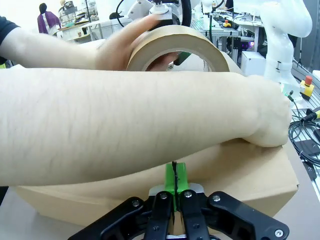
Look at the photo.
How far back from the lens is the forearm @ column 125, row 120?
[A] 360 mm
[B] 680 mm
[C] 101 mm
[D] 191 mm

[C]

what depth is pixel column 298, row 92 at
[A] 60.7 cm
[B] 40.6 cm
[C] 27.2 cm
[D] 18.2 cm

[A]

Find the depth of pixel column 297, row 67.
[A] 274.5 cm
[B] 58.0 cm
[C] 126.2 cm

[A]

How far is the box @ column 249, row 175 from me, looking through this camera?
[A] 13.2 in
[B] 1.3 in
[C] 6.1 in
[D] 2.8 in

[C]

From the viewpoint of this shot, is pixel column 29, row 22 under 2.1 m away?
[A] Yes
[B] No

[B]

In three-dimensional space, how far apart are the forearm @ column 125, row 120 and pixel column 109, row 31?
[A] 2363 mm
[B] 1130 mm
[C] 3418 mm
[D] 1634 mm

[C]

